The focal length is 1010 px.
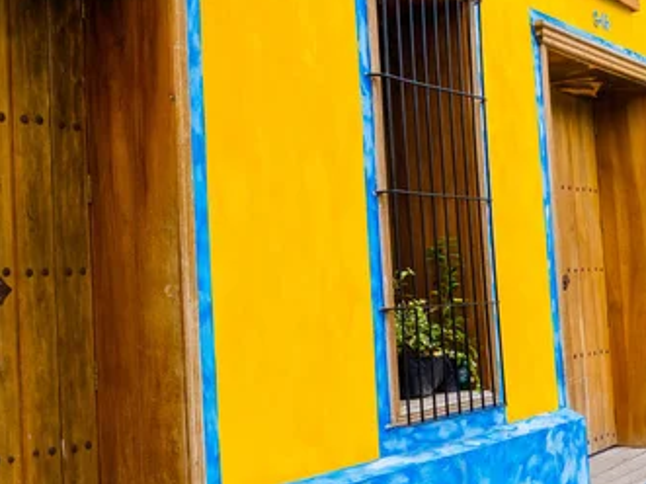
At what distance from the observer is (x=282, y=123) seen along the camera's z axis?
362cm

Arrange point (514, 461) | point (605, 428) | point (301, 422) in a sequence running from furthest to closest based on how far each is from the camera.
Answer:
point (605, 428)
point (514, 461)
point (301, 422)

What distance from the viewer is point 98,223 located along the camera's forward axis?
334 centimetres

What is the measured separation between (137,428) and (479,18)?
2733 millimetres

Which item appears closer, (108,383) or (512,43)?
(108,383)

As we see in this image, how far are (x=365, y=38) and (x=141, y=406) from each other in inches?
71.4

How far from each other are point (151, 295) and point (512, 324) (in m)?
2.31

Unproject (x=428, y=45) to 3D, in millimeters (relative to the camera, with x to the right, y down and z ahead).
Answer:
(512, -959, 4961)

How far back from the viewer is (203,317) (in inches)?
126

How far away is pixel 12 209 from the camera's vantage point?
312 cm

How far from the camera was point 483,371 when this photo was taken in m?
4.82

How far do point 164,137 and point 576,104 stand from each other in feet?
14.4

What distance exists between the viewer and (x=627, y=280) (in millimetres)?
7048

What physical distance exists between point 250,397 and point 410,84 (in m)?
1.88

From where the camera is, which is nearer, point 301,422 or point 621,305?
point 301,422

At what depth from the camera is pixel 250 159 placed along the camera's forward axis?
3.46 m

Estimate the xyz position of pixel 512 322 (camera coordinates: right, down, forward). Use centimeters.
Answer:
(92, 39, 497)

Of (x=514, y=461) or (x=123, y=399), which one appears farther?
(x=514, y=461)

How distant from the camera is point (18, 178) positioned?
314cm

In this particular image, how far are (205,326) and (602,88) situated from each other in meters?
4.48

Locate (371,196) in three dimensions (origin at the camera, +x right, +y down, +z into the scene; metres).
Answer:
(0.19, -0.18, 4.08)

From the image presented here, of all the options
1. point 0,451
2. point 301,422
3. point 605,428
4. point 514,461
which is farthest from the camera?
point 605,428

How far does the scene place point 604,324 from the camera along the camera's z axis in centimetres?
704
